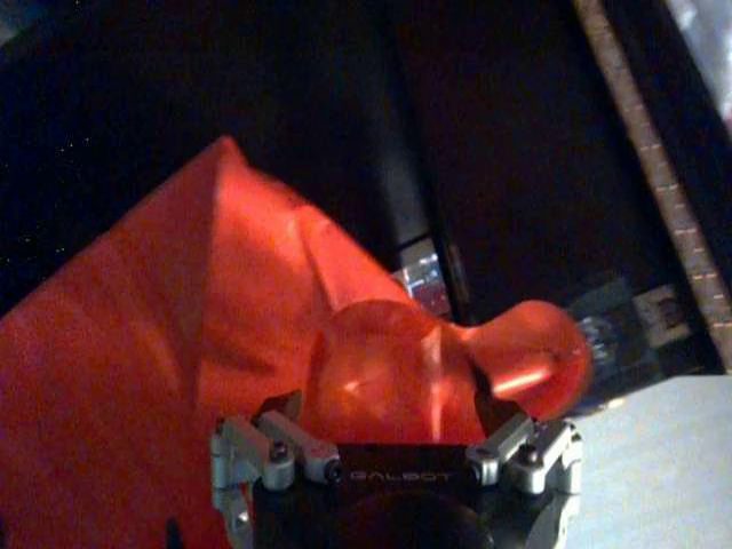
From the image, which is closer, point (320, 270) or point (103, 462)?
point (320, 270)

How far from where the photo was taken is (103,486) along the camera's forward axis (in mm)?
227

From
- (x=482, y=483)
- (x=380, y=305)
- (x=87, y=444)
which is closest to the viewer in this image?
(x=482, y=483)

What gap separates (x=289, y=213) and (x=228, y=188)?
4.0 cm

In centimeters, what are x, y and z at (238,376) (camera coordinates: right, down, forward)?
(-7.6, 4.2, 21.2)

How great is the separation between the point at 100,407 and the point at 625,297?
33.7cm

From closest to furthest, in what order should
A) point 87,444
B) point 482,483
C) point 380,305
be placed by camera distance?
point 482,483 < point 380,305 < point 87,444

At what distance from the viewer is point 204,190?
21.3 cm

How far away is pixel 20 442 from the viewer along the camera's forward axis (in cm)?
21.4

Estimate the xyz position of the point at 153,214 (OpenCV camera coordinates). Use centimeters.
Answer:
(-12.6, -2.8, 21.4)

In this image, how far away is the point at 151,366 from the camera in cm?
21.9

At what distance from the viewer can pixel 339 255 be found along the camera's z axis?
19.9cm

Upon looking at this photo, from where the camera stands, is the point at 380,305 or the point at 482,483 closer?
the point at 482,483

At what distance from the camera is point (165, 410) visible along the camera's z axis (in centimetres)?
21.9

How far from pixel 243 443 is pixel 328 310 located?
2.97 inches

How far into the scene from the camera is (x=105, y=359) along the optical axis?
0.221 m

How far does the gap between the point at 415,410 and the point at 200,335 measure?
126 millimetres

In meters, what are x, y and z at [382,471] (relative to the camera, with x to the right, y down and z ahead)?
(0.004, 0.053, 0.137)

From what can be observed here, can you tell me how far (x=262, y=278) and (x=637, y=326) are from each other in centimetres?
23.9

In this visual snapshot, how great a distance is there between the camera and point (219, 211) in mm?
210

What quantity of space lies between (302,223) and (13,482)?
7.90 inches

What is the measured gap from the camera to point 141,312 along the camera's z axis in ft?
0.715

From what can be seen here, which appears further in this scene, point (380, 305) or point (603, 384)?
point (603, 384)
